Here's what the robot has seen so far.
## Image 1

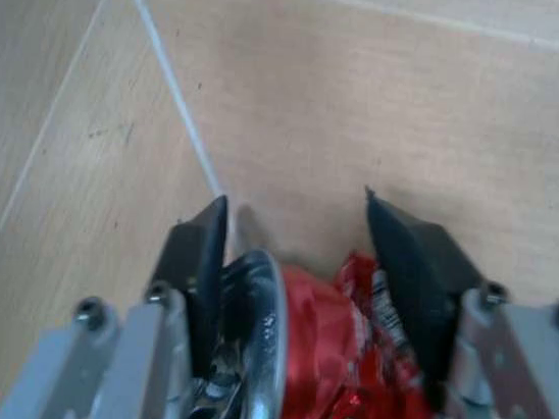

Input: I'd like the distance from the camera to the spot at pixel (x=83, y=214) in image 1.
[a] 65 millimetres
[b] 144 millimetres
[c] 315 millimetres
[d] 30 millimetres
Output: [b] 144 millimetres
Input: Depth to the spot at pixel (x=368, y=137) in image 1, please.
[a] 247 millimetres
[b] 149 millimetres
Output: [b] 149 millimetres
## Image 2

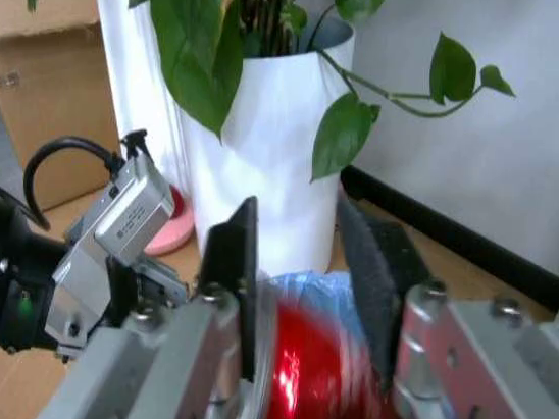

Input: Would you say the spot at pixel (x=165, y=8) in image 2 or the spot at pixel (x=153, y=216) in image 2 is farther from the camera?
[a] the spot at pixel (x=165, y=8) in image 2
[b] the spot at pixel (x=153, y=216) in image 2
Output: [a] the spot at pixel (x=165, y=8) in image 2
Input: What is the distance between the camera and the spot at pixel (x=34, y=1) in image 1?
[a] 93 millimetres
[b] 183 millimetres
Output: [b] 183 millimetres
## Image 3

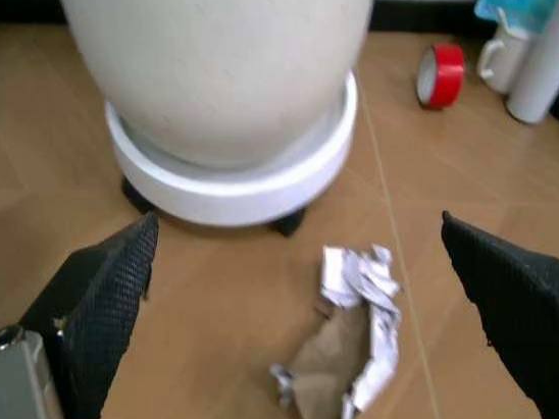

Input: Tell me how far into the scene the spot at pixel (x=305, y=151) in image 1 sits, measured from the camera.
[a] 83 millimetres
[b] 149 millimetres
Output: [b] 149 millimetres
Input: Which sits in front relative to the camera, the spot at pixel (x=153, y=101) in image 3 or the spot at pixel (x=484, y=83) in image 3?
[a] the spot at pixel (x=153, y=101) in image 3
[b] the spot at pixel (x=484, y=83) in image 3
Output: [a] the spot at pixel (x=153, y=101) in image 3
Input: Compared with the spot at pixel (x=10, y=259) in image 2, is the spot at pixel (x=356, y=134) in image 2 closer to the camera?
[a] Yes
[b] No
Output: [b] No
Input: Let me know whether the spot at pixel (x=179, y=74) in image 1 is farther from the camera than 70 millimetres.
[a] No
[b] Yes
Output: [b] Yes
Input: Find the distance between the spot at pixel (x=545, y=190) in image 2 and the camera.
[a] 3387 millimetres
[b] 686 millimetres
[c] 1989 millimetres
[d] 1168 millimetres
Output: [b] 686 millimetres
